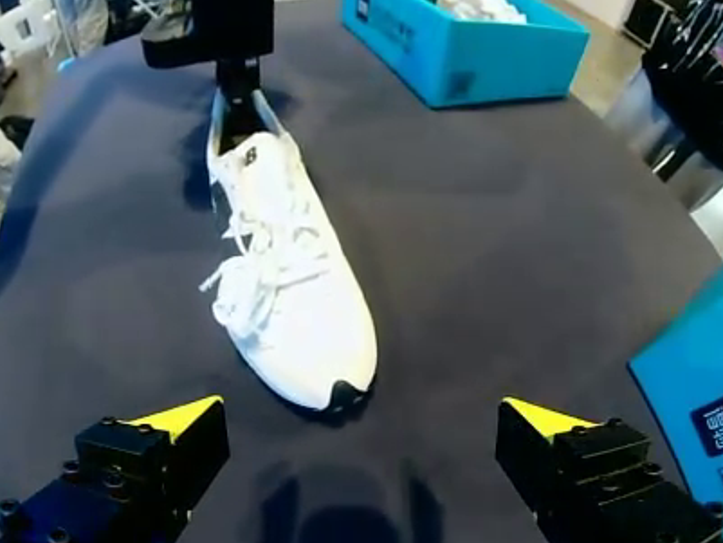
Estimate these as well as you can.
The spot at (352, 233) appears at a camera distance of 36.5 cm.
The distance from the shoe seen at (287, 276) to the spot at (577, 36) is 58.9 cm.
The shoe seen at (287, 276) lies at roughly 24.2 cm from the camera.
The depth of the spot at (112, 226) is 35.3 cm.
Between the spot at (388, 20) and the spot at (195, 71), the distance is 33.1 cm.
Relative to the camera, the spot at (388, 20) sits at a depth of 50.0 cm.
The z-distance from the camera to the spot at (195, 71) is 53.7 cm.
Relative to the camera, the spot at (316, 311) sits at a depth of 23.8 cm.
